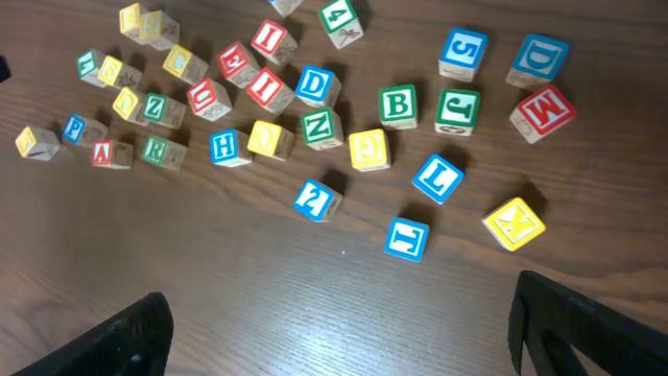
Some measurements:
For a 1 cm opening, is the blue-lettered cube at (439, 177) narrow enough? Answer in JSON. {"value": false}
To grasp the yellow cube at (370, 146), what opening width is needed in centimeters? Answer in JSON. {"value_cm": 3.1}
